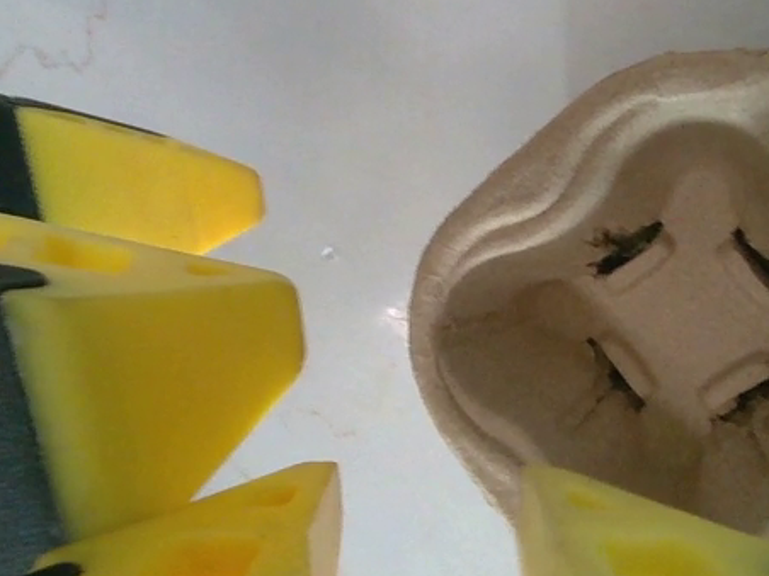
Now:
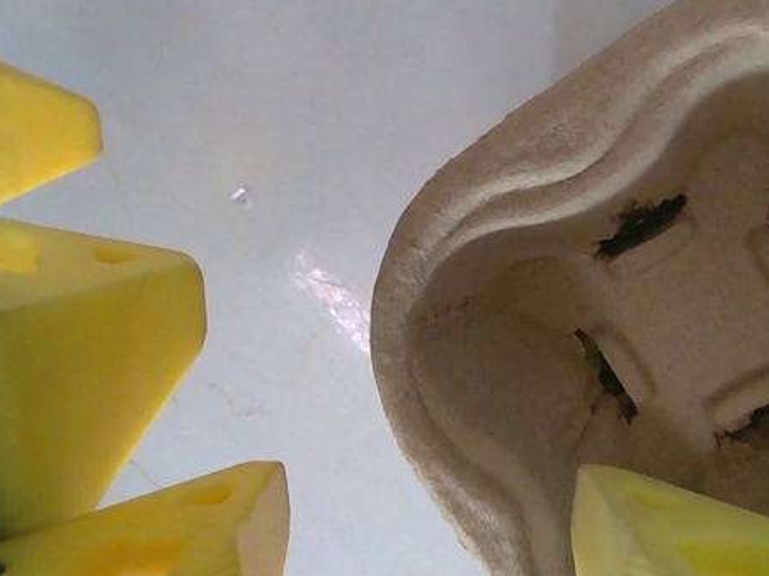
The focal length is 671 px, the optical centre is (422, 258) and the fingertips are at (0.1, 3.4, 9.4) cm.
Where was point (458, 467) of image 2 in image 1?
[478, 439]
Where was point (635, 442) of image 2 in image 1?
[644, 429]
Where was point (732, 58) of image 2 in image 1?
[643, 118]
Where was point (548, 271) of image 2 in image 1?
[559, 291]
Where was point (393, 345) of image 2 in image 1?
[424, 348]
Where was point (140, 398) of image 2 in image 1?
[237, 404]
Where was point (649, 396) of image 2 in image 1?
[651, 389]
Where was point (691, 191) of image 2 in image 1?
[665, 217]
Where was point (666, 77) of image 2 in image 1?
[596, 136]
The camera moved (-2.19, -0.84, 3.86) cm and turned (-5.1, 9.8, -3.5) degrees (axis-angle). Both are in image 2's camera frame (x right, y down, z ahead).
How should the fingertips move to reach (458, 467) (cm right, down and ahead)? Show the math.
In image 1: (478, 439)
Lens distortion: small
Corrected for the turn = (478, 439) rotated by (5.1, -9.8, 3.5) degrees = (354, 376)
Disparity in x = 354 - 458 = -104 px
Pixels from centre = 354 - 422 = -68 px
Depth = (focal length · move right - pixels from centre · move ahead) / disparity = (671 · (-2.19) - (-68) · 3.86) / (-104) = (-1469.49 - (-262.48)) / (-104) = -1207.01 / (-104) = 11.6 cm
Right of the camera = (x - centre x) · depth / focal length = (458 - 422) · 11.6 / 671 = 0.6 cm
Down from the camera = (y - centre y) · depth / focal length = (467 - 258) · 11.6 / 671 = 3.6 cm
Offset = (right, down, depth) - fingertips = (0.6, 3.6, 11.6) - (0.1, 3.4, 9.4) = (0.5, 0.2, 2.2) cm
Is that point where the fingertips would close? no
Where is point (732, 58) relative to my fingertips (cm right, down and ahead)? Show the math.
In image 1: (643, 118)
Lens distortion: small
Corrected for the turn = (643, 118) rotated by (5.1, -9.8, 3.5) degrees = (534, 72)
Disparity in x = 534 - 732 = -198 px
Pixels from centre = 534 - 422 = 112 px
Depth = (focal length · move right - pixels from centre · move ahead) / disparity = (671 · (-2.19) - 112 · 3.86) / (-198) = (-1469.49 - 432.32) / (-198) = -1901.81 / (-198) = 9.6 cm
Right of the camera = (x - centre x) · depth / focal length = (732 - 422) · 9.6 / 671 = 4.4 cm
Down from the camera = (y - centre y) · depth / focal length = (58 - 258) · 9.6 / 671 = -2.9 cm
Offset = (right, down, depth) - fingertips = (4.4, -2.9, 9.6) - (0.1, 3.4, 9.4) = (4.3, -6.3, 0.2) cm
Is that point where the fingertips would close? no
